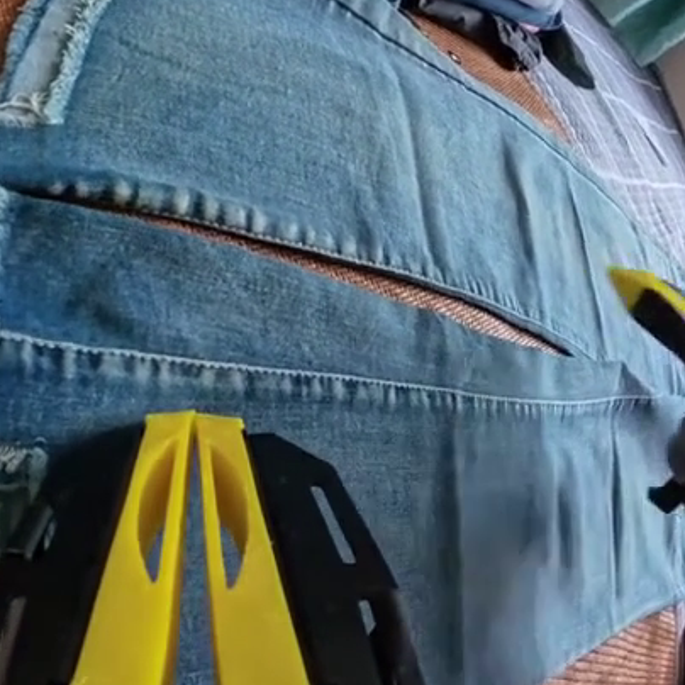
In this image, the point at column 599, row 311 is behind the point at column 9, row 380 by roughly forty-two centimetres.
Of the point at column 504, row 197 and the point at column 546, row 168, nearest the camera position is the point at column 504, row 197.
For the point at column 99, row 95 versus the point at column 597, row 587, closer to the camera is the point at column 99, row 95.
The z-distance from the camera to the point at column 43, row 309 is eighteen centimetres.
